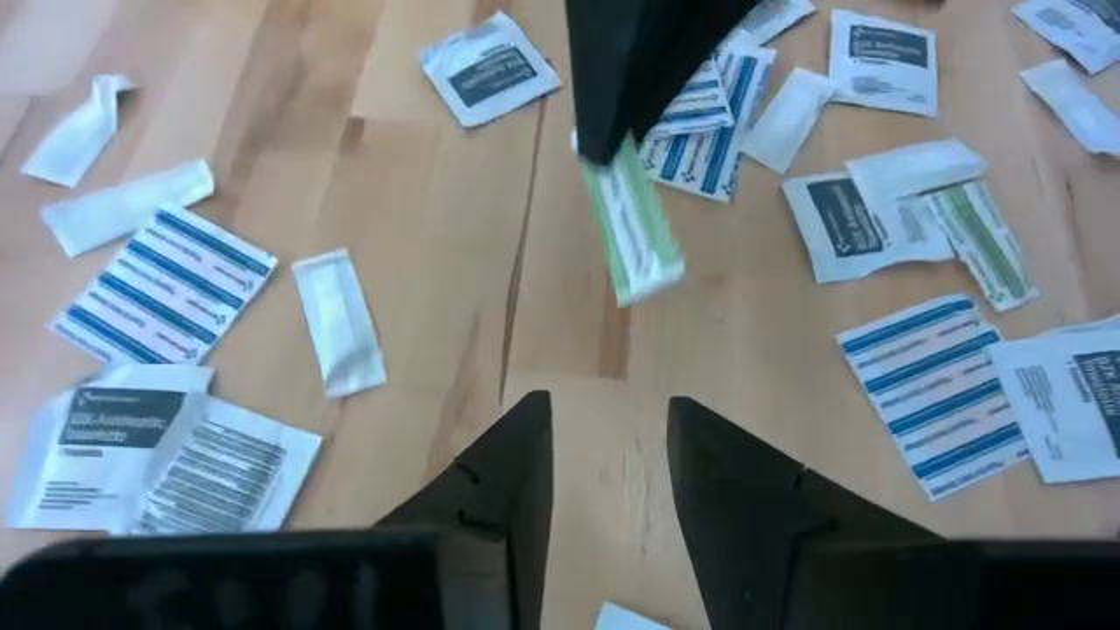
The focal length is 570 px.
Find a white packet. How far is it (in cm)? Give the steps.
Position in the image: (340, 324)
Edges: (311, 331), (370, 315)
Span in the image = sqrt((370 - 311)^2 + (331 - 315)^2) = 61 px
Actual span: about 2.2 cm
Distance from the camera = focal length * actual span / span in the image = 570 * 2.2 / 61 = 20.6 cm
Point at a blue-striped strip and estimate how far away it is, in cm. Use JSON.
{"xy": [137, 247], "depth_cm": 22.2}
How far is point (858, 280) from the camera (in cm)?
22.0
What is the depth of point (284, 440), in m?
0.193
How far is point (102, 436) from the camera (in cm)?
19.1
